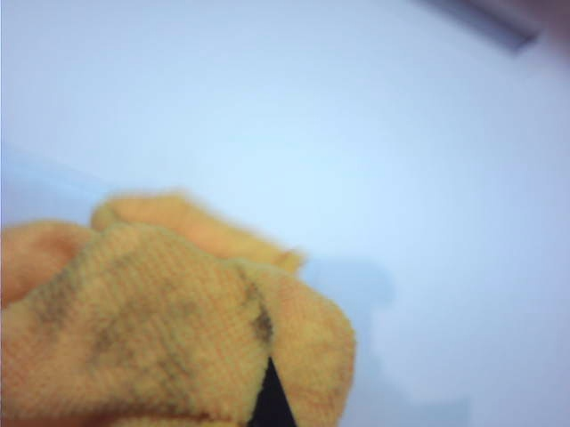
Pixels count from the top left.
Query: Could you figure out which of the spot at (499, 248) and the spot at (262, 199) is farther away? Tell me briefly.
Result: The spot at (499, 248) is the farther one.
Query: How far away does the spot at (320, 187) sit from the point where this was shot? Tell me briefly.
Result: 26.7 centimetres, roughly.
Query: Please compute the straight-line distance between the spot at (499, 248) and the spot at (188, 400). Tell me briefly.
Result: Roughly 27.6 centimetres.
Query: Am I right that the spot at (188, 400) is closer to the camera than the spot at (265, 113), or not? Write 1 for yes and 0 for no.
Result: 1
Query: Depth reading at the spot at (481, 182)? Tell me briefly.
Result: About 30.5 centimetres from the camera.
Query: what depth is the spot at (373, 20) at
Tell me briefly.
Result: 30.5 centimetres from the camera.
